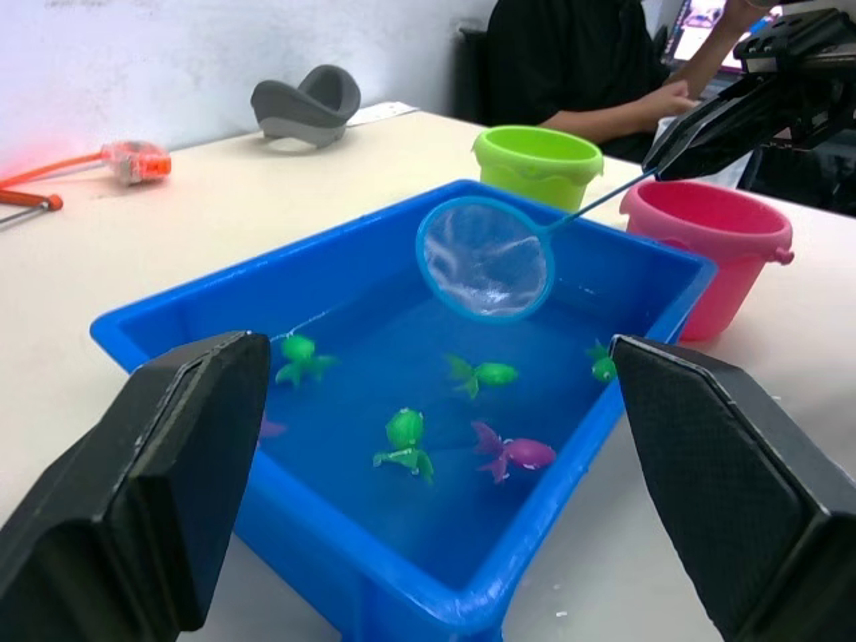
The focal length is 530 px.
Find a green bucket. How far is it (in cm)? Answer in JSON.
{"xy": [539, 163], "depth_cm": 45.2}
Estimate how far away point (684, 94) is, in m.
0.927
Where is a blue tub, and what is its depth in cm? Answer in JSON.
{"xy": [399, 558], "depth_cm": 14.2}
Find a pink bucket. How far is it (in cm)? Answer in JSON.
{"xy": [724, 233], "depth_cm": 32.7}
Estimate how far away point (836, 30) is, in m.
0.248
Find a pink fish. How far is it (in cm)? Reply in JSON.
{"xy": [527, 454], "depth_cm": 26.2}
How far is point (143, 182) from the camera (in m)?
0.592
